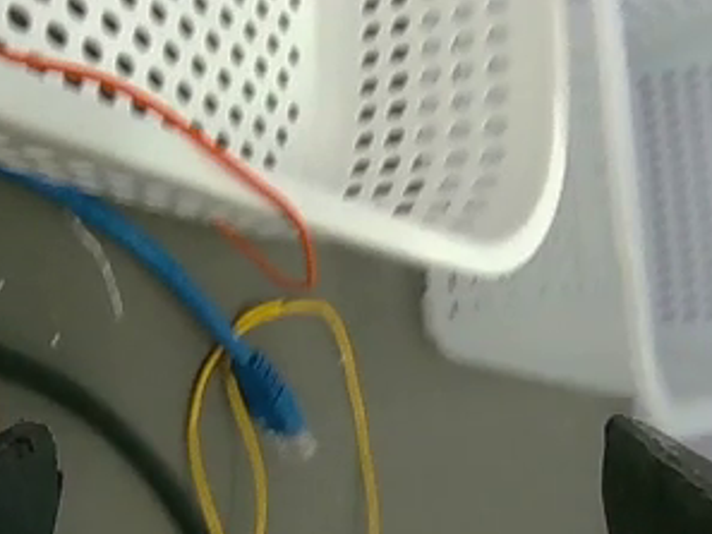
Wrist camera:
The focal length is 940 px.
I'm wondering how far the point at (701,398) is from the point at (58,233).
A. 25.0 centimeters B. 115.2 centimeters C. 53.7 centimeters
A
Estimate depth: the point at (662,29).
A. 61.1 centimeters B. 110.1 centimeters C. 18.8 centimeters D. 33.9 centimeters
A
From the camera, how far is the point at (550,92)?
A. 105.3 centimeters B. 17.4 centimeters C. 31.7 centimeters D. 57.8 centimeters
C
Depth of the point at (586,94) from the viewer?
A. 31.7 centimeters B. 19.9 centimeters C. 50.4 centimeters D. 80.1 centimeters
A
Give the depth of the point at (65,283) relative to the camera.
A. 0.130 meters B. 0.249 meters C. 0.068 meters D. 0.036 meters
B
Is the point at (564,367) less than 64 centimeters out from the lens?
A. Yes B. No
A
